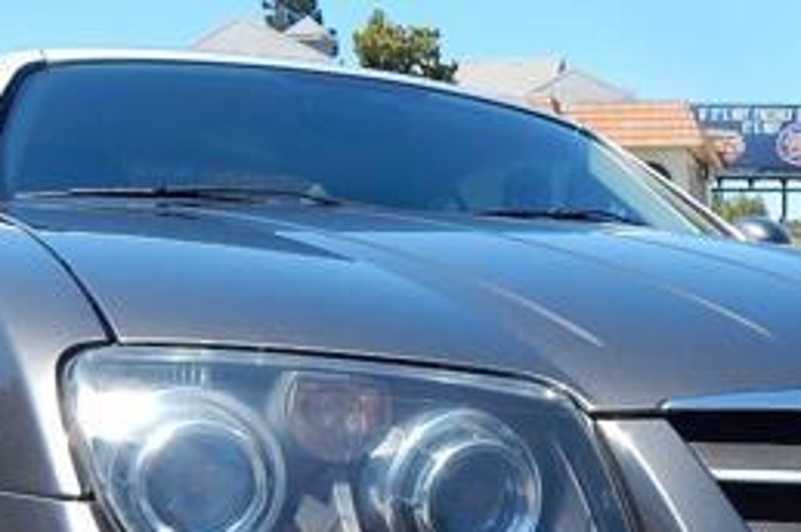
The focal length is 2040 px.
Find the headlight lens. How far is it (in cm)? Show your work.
Position in the image: (338, 477)
Edge pixels: (78, 446), (623, 508)
Apparent size = √((623 - 78)² + (508 - 446)²) = 549 px
Physical size ≈ 47.6 cm
Distance from the camera = focal length · physical size / apparent size = 2040 · 47.6 / 549 = 176.9 cm
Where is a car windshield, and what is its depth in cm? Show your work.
Position in the image: (307, 143)
Edge pixels: (4, 119), (715, 230)
Apparent size = √((715 - 4)² + (230 - 119)²) = 720 px
Physical size ≈ 110.2 cm
Distance from the camera = focal length · physical size / apparent size = 2040 · 110.2 / 720 = 312.2 cm
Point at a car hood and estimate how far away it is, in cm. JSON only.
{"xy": [604, 301], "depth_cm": 208.1}
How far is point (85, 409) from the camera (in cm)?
175.6
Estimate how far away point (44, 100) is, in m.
3.004
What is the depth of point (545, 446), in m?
1.842
